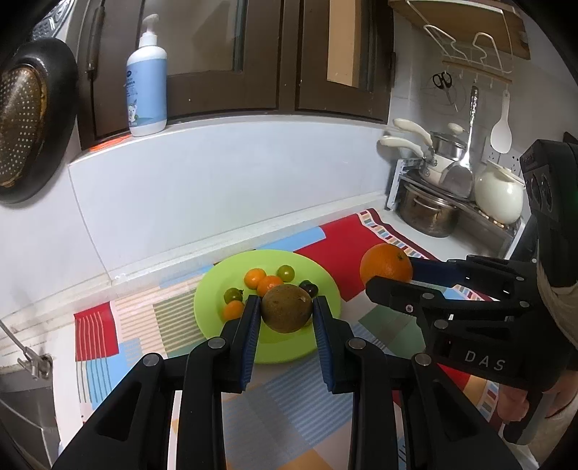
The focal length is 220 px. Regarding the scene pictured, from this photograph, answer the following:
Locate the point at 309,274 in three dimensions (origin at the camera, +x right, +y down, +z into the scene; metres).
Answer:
(0.038, 0.049, 0.367)

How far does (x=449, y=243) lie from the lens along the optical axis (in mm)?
499

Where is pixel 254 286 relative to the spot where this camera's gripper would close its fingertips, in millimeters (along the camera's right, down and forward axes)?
(-48, 28, 201)

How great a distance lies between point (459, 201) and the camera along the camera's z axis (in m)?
0.42

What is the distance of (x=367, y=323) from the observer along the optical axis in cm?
30.3

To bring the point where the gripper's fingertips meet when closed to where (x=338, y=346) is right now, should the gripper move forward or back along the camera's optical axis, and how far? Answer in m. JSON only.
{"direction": "back", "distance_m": 0.052}

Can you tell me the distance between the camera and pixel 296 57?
12.67 inches

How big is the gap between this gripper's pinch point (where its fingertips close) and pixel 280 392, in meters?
0.16

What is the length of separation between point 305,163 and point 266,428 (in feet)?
1.38

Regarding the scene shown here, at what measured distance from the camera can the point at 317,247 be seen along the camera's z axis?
1.473ft

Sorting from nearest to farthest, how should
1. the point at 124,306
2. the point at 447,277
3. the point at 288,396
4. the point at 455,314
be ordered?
the point at 455,314
the point at 447,277
the point at 288,396
the point at 124,306

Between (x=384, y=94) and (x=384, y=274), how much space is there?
2.056ft

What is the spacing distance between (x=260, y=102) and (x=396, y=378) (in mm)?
431

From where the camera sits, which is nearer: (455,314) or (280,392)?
(455,314)

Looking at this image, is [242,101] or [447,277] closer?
[447,277]

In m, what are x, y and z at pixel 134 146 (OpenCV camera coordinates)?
(-0.199, -0.129, 0.219)

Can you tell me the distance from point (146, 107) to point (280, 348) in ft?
1.18

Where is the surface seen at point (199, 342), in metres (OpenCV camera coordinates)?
(-0.118, 0.132, 0.266)

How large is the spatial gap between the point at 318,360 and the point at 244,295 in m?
0.15

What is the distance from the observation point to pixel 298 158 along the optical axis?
0.39m

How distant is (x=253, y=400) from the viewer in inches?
8.19

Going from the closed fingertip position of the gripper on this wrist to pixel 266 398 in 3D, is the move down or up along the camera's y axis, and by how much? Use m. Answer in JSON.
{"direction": "down", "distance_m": 0.142}

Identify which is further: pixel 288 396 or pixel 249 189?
pixel 249 189

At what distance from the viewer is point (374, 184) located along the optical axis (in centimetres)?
56.8

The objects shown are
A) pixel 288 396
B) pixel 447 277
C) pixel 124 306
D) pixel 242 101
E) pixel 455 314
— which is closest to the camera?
pixel 455 314

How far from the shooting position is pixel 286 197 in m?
0.42

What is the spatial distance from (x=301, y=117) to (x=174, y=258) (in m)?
0.35
